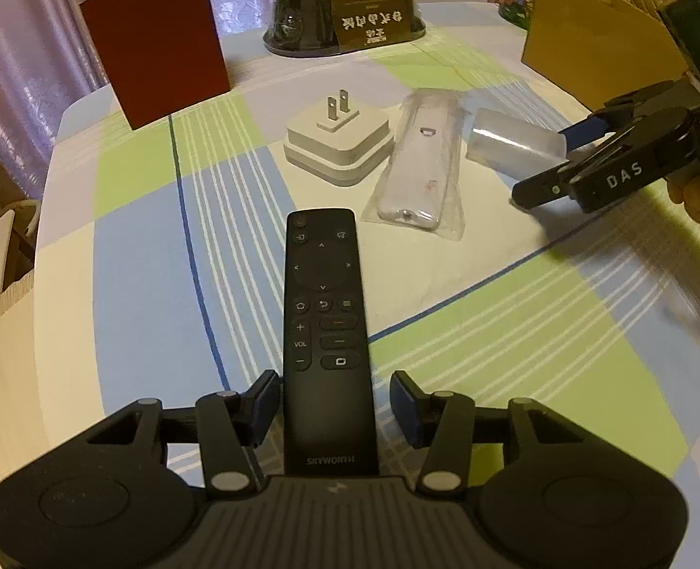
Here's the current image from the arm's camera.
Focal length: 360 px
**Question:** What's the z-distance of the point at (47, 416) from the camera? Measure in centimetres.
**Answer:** 14.7 centimetres.

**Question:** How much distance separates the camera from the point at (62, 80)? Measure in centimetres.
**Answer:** 78.5 centimetres.

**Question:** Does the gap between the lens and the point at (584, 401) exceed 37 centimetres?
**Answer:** No.

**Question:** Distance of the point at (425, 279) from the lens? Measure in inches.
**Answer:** 7.7 inches.

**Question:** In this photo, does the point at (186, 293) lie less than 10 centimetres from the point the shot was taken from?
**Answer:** No.

